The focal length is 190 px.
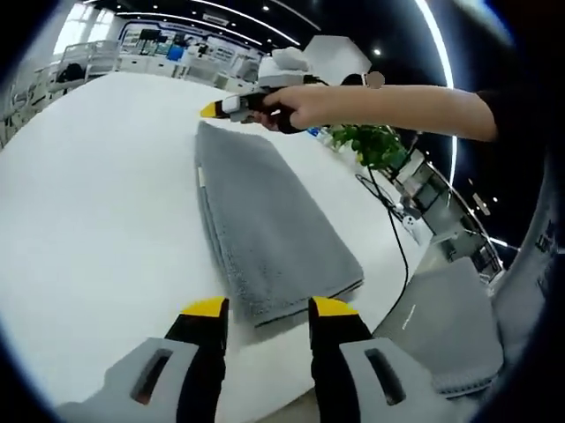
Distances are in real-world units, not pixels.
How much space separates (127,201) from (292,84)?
0.261 meters

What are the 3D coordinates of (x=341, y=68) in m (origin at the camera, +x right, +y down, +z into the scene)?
(1.157, -2.692, 2.520)

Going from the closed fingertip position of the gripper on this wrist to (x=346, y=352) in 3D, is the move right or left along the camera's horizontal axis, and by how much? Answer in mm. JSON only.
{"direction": "right", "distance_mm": 29}

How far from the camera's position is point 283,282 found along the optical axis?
0.166 m

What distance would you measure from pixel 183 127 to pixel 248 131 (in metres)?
0.205

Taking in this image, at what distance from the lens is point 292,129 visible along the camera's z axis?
10.26 inches

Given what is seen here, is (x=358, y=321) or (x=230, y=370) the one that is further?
(x=230, y=370)

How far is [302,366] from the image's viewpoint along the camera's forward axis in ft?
0.404

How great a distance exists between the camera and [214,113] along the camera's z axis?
0.912ft

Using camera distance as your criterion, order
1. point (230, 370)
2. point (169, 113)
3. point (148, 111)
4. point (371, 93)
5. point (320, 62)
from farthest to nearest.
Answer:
point (320, 62) > point (169, 113) > point (148, 111) > point (371, 93) > point (230, 370)

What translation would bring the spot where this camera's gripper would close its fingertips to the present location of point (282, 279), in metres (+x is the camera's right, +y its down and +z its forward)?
(0.006, 0.011, 0.043)

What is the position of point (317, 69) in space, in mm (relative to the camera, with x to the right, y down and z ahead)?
(716, -2671, 2623)

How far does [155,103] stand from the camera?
345mm

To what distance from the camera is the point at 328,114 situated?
0.201 meters

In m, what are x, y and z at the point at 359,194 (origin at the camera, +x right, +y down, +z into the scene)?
(0.280, -0.068, 0.600)

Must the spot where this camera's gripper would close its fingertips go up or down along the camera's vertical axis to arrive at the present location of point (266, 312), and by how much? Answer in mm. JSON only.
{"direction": "down", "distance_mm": 29}

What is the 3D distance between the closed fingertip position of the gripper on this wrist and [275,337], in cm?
5.8

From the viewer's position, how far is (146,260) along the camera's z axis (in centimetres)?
12.4

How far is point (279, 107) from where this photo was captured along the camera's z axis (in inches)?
9.69

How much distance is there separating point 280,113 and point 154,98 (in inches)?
16.25

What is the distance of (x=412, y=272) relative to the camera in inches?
15.58

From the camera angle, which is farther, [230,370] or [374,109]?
[374,109]

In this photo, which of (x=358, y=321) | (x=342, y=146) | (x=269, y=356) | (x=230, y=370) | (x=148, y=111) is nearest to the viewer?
(x=358, y=321)

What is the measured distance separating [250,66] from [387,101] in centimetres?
357.6

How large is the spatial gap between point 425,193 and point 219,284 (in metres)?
6.946

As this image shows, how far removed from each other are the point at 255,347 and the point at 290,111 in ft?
0.936
